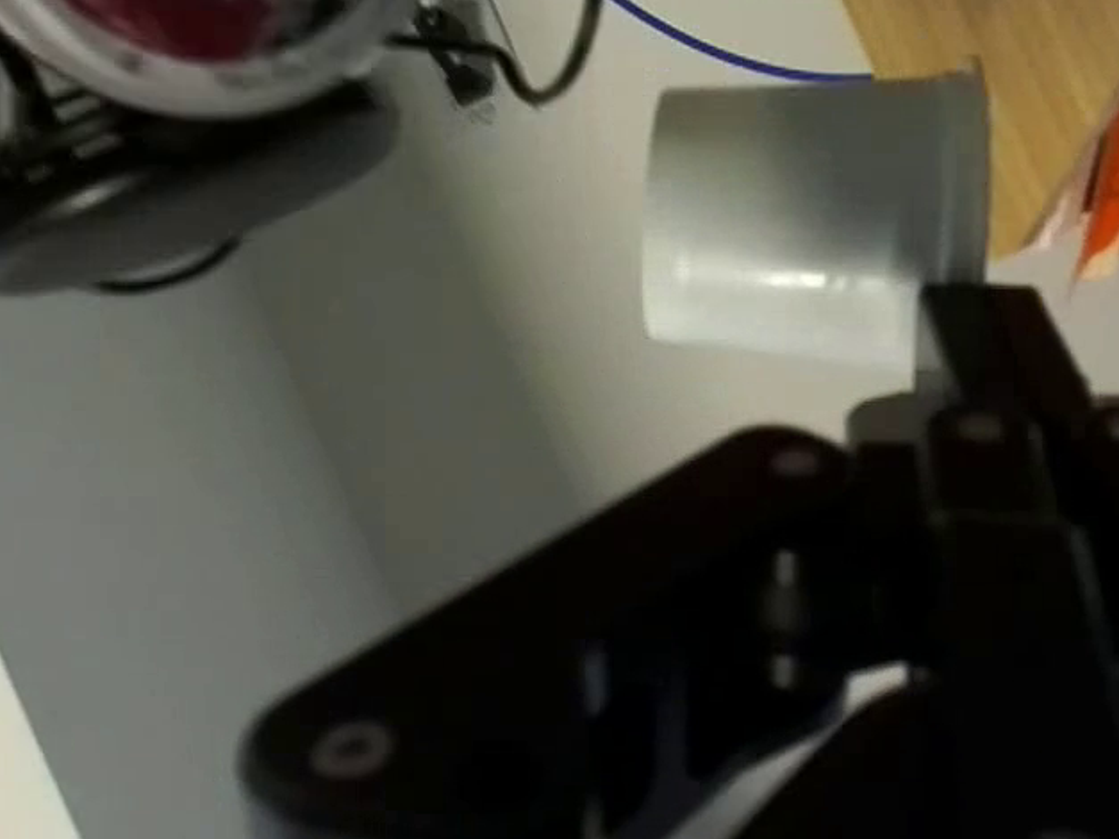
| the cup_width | 4.8 cm |
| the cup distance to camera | 17.7 cm |
